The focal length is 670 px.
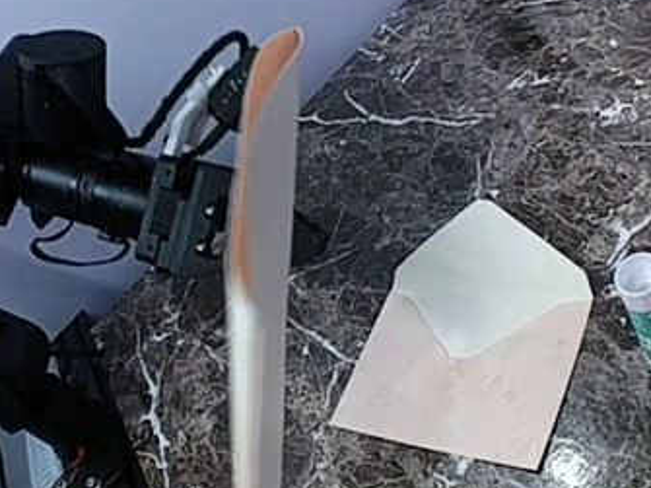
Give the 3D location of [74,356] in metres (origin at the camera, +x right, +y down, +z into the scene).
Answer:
(-0.283, 0.131, 0.714)

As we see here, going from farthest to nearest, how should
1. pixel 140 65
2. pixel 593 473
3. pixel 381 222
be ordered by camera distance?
pixel 140 65 → pixel 381 222 → pixel 593 473

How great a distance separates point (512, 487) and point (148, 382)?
38.1cm

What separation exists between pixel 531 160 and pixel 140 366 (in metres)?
0.41

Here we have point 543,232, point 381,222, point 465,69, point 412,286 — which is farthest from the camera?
point 465,69

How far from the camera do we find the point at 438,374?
1.388 ft

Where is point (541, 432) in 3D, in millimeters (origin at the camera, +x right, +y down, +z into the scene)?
(122, 105, 351)

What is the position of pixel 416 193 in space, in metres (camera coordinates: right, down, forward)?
(0.077, -0.042, 0.554)

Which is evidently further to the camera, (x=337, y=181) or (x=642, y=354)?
(x=337, y=181)

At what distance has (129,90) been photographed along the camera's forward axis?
0.72m

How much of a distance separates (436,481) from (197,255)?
191mm

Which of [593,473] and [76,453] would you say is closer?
[593,473]

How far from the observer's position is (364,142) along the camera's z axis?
0.66 m

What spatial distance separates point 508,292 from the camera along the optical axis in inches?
16.86

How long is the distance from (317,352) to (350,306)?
45 mm

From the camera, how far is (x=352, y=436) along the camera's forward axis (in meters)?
0.43

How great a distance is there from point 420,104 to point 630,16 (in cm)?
21.9

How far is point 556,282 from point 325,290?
0.20 metres

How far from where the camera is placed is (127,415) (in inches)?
23.46

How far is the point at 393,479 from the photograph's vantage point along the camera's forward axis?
39.2 cm

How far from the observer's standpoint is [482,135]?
550 mm

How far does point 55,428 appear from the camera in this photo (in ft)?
1.84

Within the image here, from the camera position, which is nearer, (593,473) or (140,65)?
(593,473)
